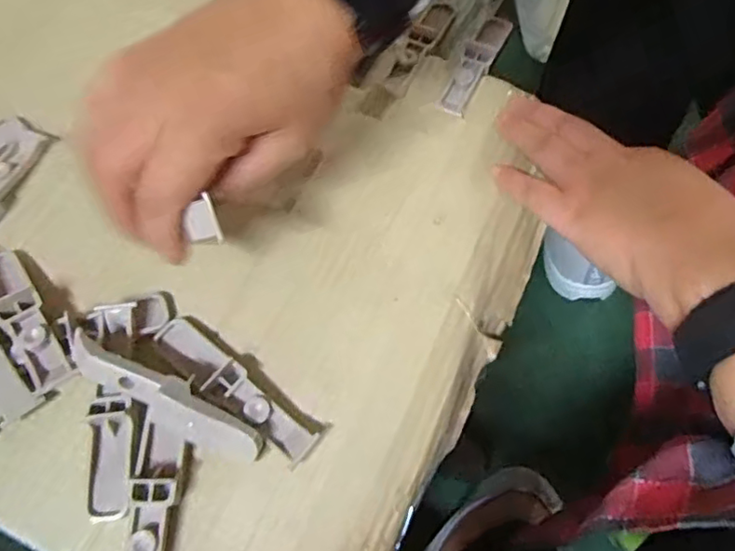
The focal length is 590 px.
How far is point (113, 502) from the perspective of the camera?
271 mm

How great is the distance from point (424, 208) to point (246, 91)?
14.1 centimetres

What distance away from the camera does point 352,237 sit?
1.082ft

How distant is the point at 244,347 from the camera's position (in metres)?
0.307

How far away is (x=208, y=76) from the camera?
0.738ft

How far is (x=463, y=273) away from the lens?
32.0 centimetres

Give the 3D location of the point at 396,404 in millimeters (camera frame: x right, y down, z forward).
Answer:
(15, 64, 293)

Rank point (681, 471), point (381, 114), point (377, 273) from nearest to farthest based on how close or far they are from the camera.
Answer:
point (681, 471) → point (377, 273) → point (381, 114)

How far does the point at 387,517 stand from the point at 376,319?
0.097 m

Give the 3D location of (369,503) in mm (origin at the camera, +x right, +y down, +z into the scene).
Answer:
(1, 105, 273)

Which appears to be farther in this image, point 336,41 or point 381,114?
point 381,114

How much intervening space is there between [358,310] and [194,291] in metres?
0.089

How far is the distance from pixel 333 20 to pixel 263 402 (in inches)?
6.76

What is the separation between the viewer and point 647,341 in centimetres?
40.9

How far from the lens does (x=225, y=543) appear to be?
268 mm

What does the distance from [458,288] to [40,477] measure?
0.729 ft

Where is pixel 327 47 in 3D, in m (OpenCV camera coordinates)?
(-0.016, -0.092, 0.235)

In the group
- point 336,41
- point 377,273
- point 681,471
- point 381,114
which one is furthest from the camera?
point 381,114

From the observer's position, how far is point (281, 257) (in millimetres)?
326

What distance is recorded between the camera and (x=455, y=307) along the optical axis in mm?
313

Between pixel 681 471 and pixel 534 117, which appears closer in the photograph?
pixel 681 471

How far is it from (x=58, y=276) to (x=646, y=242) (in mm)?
301

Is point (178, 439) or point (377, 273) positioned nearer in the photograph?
point (178, 439)
